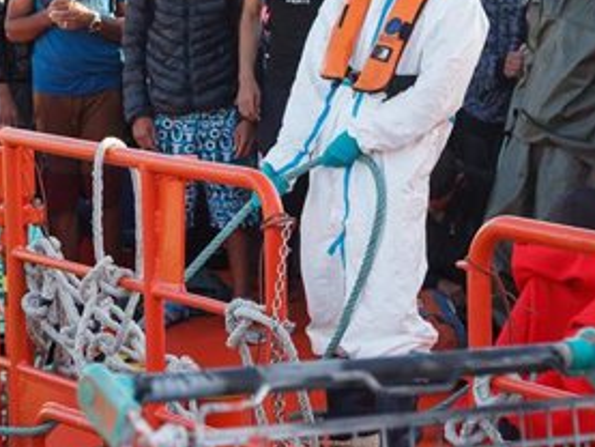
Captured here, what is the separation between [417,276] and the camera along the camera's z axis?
17.8 feet

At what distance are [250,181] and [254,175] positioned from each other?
2cm

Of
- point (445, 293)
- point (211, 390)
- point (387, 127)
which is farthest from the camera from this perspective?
point (445, 293)

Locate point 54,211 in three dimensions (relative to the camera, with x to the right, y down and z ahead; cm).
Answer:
(-91, -4, 734)

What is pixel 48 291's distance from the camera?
5470 mm

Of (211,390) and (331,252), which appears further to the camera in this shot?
(331,252)

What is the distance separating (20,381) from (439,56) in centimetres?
151

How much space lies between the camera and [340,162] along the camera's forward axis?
536 centimetres

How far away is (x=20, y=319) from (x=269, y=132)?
162cm

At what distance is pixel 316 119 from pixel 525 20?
63.6 inches

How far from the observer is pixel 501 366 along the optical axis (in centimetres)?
311

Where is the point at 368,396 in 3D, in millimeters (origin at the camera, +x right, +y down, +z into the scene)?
(187, 459, 5296)

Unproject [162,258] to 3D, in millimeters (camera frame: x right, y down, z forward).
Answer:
(-348, 92, 5060)

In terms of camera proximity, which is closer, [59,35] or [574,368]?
[574,368]

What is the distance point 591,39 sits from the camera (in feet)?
20.1

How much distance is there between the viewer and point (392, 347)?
5338mm

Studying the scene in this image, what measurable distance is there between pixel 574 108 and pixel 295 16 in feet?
3.64

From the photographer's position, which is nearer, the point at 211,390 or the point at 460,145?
the point at 211,390

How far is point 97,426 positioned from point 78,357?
7.72 ft

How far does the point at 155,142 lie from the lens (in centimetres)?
712

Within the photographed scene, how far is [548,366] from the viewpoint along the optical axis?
319 centimetres

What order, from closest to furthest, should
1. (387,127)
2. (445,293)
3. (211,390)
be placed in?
(211,390) → (387,127) → (445,293)

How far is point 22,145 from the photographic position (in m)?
5.44
